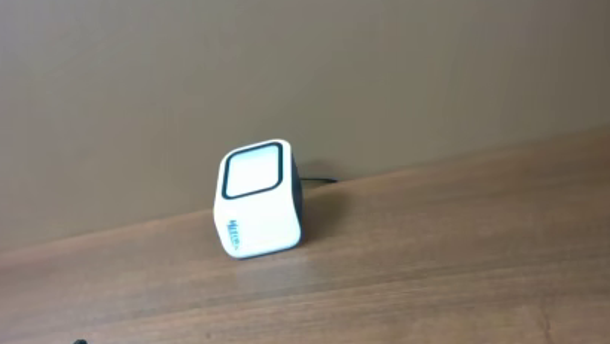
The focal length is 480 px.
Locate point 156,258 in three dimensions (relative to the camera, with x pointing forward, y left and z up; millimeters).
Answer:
(599, 182, -107)

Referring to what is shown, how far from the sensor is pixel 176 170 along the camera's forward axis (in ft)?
2.227

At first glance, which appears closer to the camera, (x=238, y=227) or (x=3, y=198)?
(x=238, y=227)

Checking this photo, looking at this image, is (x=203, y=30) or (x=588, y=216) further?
(x=203, y=30)

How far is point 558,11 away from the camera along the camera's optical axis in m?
0.528

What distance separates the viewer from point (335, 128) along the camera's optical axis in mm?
622

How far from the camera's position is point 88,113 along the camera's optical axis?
0.662 m

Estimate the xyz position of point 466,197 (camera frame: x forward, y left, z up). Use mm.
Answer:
(514, -175, -28)

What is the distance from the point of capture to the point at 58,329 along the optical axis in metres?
0.511

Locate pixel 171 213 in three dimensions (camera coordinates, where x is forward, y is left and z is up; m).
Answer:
(0.709, 0.192, -0.061)

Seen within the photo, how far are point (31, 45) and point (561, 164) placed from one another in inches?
25.86

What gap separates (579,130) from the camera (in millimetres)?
579

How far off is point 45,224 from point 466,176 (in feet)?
2.032

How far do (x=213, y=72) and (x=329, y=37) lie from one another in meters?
0.151

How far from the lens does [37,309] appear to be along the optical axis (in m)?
0.567

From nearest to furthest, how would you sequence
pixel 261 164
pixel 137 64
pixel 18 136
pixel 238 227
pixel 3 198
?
pixel 238 227 < pixel 261 164 < pixel 137 64 < pixel 18 136 < pixel 3 198

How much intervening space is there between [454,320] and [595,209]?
186 millimetres

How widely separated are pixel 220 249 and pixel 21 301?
259mm

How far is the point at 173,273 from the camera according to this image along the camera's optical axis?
21.68 inches

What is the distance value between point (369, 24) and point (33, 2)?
410mm

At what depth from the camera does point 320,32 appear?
57.5 cm

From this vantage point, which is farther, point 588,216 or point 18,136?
point 18,136

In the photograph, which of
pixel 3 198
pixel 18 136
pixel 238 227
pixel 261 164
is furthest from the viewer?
pixel 3 198
